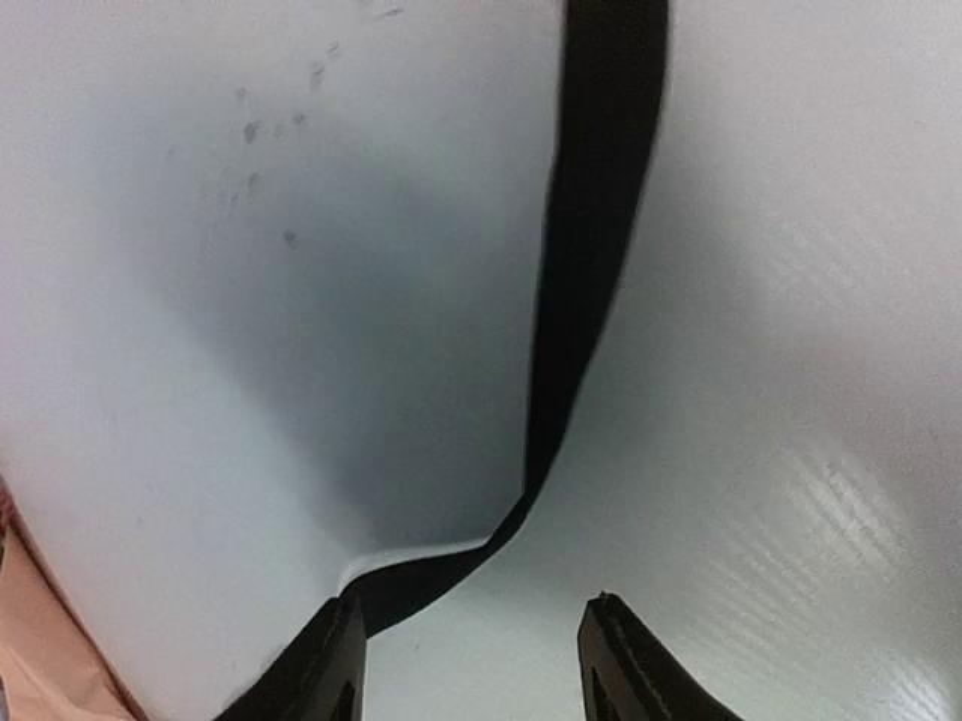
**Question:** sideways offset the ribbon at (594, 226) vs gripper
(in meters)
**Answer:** 0.022 meters to the right, more or less.

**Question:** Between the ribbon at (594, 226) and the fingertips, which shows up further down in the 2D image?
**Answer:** The fingertips are further down in the 2D image.

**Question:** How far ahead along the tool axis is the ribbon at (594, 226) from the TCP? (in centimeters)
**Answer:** Looks like 3.6 centimeters.

